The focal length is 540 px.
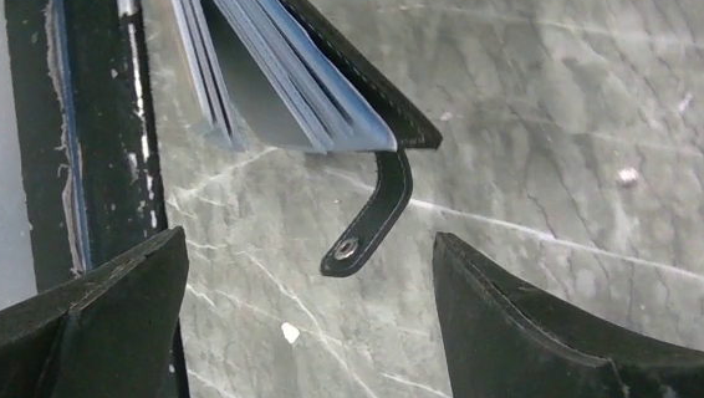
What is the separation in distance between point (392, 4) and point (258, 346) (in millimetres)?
174

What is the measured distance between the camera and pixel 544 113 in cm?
20.1

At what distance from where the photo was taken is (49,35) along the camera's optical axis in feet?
1.058

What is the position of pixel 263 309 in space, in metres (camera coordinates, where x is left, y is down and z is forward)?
(0.044, 0.054, 0.267)

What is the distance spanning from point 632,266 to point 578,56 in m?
0.076

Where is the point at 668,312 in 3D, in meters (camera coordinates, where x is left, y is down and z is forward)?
(-0.107, 0.038, 0.188)

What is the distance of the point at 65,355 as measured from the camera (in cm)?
8.0

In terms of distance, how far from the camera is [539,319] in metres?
0.087

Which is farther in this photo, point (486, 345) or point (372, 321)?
point (372, 321)

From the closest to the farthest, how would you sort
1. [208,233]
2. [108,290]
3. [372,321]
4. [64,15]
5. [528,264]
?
1. [108,290]
2. [528,264]
3. [372,321]
4. [208,233]
5. [64,15]

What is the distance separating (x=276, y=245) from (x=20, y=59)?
0.229 meters

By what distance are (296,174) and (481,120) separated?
0.089 meters

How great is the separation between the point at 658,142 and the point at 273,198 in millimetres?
161

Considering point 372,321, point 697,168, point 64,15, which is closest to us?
point 697,168

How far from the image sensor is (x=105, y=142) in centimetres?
31.2

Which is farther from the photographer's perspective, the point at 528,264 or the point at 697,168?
the point at 528,264

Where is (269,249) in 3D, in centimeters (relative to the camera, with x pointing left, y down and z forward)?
(4.1, 2.4, 26.3)

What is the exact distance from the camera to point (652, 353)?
71mm

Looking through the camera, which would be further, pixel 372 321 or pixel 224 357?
pixel 224 357

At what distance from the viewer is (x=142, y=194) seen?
301mm

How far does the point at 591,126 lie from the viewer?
7.65 inches

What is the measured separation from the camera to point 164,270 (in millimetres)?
128

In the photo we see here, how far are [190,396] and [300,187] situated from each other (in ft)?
0.449
